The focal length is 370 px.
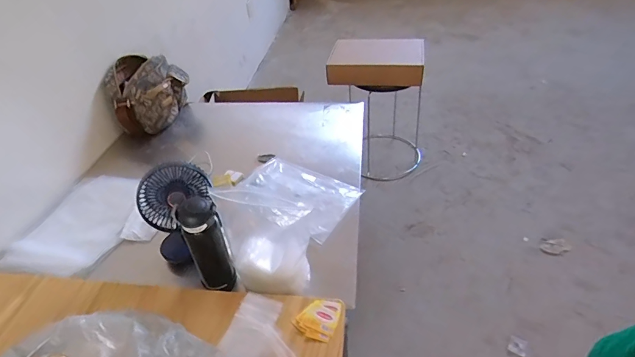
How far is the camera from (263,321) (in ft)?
2.038

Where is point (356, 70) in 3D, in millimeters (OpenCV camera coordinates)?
(152, -419, 1450)

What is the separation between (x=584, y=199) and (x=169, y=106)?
1.670 metres

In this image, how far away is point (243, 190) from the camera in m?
0.632

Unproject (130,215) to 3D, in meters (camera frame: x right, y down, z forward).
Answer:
(-0.457, 0.092, 0.915)

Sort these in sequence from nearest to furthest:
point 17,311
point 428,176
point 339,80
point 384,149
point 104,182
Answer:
point 17,311, point 104,182, point 339,80, point 428,176, point 384,149

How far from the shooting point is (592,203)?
1546 mm

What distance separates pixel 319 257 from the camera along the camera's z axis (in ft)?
2.632

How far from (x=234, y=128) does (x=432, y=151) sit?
41.08 inches

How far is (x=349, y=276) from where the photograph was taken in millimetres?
775

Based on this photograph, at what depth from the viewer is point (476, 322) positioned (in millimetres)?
1188

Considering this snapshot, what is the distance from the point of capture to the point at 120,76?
122.9 cm

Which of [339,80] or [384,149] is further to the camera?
[384,149]

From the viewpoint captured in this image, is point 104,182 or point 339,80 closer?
point 104,182

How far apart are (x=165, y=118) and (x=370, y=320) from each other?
93.3cm

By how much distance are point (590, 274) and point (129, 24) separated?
2.158 metres

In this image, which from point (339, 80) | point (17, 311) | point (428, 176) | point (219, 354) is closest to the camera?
point (219, 354)

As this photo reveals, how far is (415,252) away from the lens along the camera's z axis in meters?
1.405

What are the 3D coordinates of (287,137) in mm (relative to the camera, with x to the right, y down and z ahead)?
(-101, -138, 1272)

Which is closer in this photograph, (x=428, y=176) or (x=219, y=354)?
(x=219, y=354)

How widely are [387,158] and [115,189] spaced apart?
124.8 centimetres

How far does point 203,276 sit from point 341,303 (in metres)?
0.277

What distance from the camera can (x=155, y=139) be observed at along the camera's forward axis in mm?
1287
